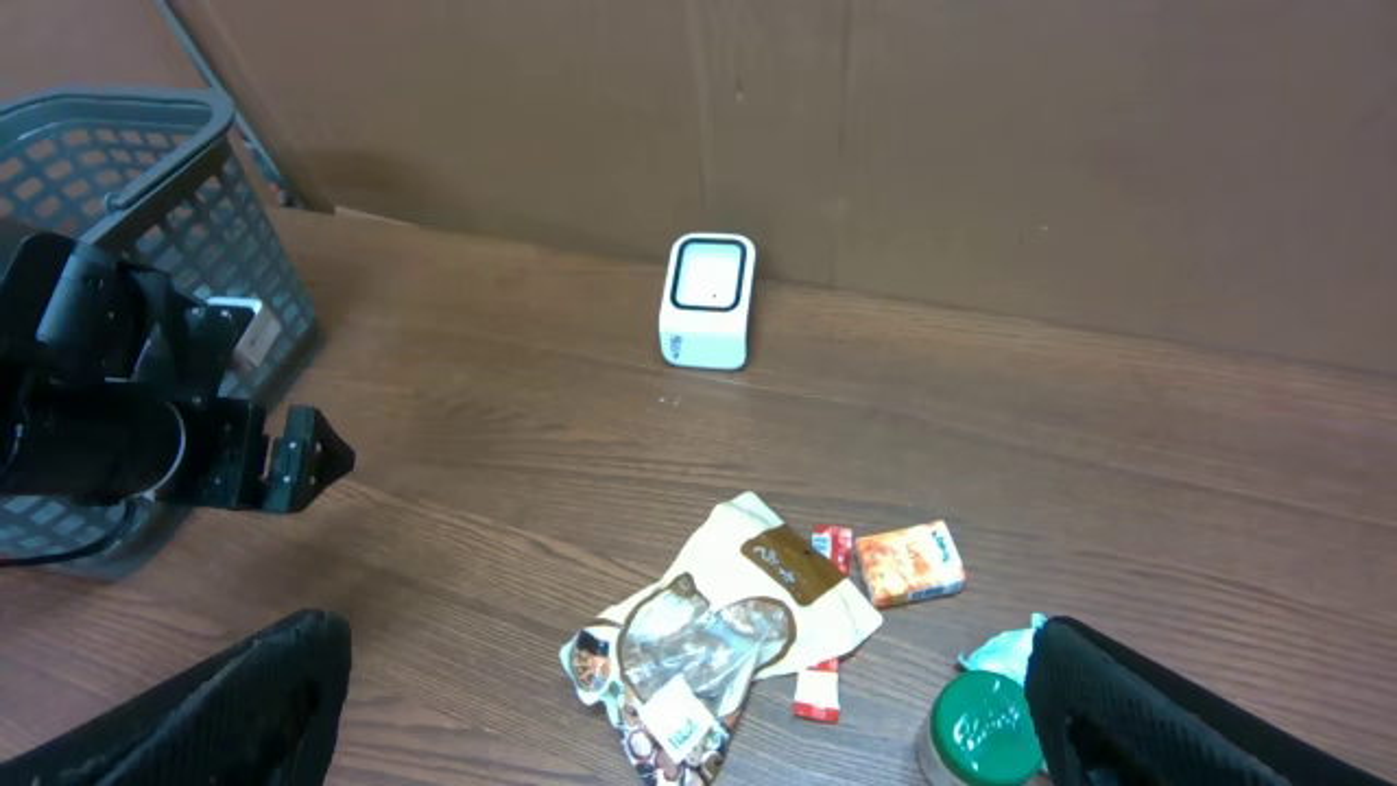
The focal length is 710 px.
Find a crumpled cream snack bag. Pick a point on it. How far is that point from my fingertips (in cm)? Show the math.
Where the fingertips would meet: at (690, 650), depth ≈ 9.5 cm
Crumpled cream snack bag: at (721, 634), depth ≈ 54.1 cm
Forward = object depth - fingertip depth = 54.1 - 9.5 = 44.6 cm
Right of the fingertips ≈ 2.3 cm
Down from the fingertips ≈ 15.2 cm
Total distance = √(forward² + right² + down²) = √(44.6² + 2.3² + 15.2²) = 47.2 cm
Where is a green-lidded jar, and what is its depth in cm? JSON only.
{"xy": [987, 732], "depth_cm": 42.4}
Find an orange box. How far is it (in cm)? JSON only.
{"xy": [904, 562], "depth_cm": 55.8}
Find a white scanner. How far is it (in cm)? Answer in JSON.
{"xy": [708, 304], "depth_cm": 71.4}
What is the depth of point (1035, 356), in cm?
70.5
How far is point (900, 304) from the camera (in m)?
0.772
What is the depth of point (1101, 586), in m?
0.553
